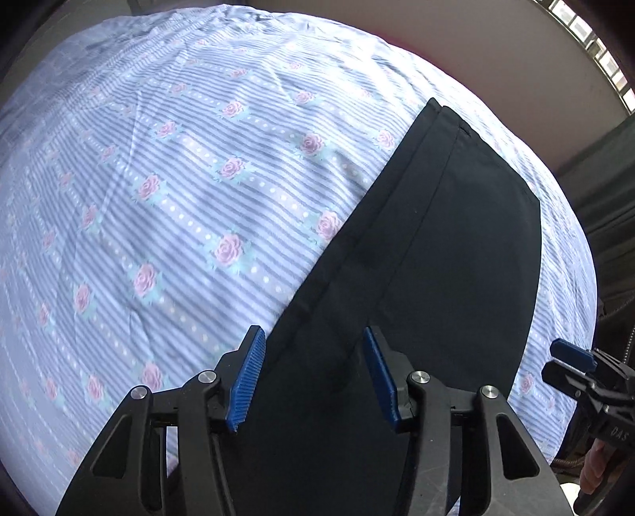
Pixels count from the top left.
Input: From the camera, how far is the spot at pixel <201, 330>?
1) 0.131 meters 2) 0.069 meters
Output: 1) 0.131 meters
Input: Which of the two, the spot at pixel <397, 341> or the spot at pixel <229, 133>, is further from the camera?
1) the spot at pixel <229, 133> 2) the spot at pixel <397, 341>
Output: 1) the spot at pixel <229, 133>
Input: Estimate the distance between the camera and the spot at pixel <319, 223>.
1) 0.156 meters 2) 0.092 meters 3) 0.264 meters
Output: 1) 0.156 meters
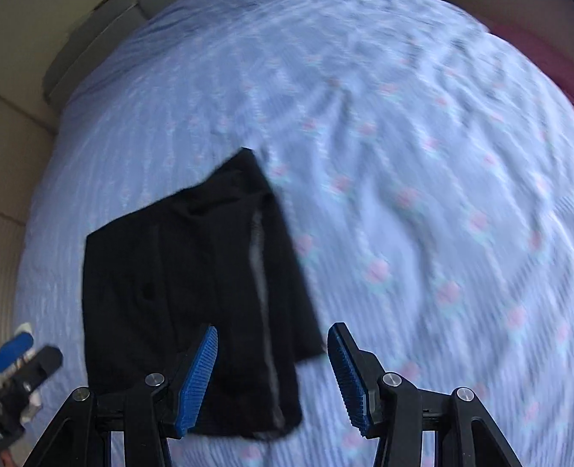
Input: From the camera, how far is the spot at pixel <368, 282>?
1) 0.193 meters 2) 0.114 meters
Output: 1) 0.193 meters
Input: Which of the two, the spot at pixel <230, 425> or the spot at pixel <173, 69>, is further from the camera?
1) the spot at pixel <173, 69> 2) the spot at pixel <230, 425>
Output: 1) the spot at pixel <173, 69>
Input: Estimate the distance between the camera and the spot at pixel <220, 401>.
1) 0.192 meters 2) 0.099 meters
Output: 1) 0.192 meters
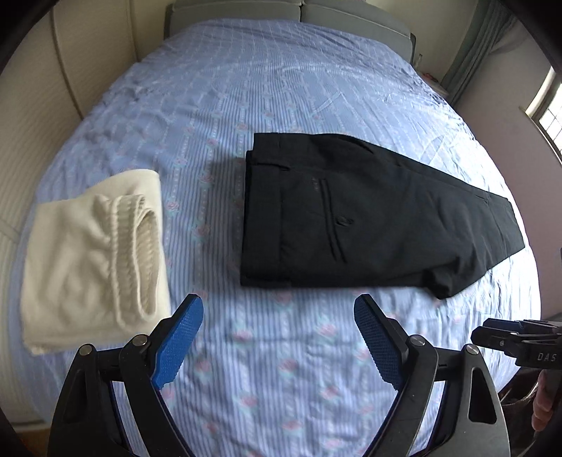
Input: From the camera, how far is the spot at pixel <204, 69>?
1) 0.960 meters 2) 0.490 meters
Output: 2) 0.490 meters
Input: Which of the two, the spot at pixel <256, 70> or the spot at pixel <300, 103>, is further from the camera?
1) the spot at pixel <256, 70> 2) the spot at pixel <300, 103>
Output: 1) the spot at pixel <256, 70>
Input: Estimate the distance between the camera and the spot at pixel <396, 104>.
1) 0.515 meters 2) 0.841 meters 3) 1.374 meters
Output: 1) 0.515 meters
